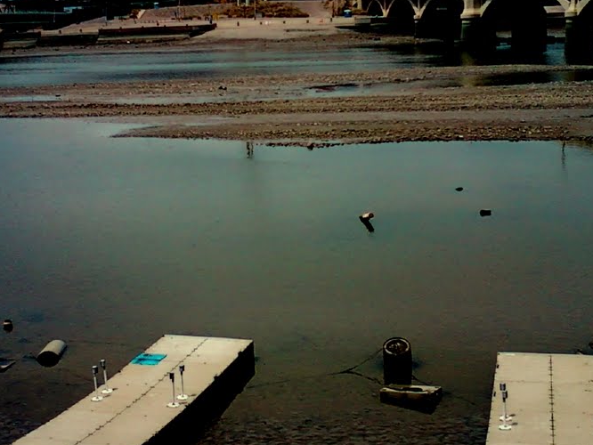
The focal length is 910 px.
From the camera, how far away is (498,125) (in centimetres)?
5150

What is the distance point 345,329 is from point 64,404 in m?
7.00

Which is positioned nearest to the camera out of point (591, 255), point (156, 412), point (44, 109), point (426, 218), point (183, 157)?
point (156, 412)

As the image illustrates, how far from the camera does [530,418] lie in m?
16.2

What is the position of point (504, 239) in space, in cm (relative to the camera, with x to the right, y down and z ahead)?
(655, 54, 2899)

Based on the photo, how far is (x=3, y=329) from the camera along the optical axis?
75.4 feet

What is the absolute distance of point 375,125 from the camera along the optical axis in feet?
174

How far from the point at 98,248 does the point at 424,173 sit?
15.9m

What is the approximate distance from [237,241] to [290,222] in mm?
2830

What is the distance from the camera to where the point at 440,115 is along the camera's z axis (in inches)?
2247

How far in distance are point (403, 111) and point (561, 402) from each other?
44030 mm

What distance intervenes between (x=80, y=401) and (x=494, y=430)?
778 centimetres

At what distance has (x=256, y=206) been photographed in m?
34.8

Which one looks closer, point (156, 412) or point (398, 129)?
point (156, 412)

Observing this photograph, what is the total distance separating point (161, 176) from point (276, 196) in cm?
777

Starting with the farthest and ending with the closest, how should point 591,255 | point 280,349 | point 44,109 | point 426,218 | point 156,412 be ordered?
point 44,109 → point 426,218 → point 591,255 → point 280,349 → point 156,412

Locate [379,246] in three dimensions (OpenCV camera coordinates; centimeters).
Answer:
(261, 74, 2875)

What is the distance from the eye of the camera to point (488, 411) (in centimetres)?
1750

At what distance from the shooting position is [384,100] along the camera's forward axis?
6585cm

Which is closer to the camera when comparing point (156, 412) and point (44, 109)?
point (156, 412)

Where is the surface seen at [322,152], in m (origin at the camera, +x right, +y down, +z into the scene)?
(1.32, -3.52, 45.79)

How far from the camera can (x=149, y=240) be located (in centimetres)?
3051

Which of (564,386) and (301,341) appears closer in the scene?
(564,386)
